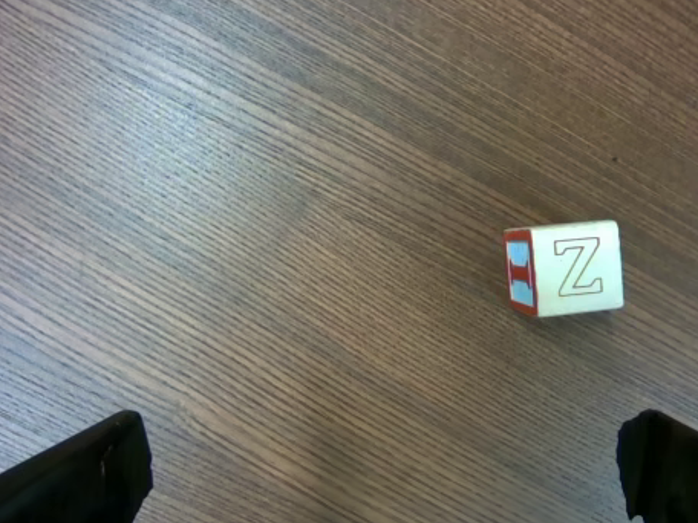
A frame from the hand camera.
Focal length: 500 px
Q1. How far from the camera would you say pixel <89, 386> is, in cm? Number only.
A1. 19.0

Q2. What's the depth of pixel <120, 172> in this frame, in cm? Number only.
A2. 18.8

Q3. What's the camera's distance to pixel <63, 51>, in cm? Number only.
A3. 18.7

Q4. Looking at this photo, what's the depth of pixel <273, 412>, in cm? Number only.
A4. 19.0

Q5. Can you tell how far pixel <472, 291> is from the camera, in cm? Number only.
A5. 18.9

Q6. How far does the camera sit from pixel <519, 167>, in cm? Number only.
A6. 18.7

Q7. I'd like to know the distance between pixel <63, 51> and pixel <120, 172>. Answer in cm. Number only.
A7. 4.7

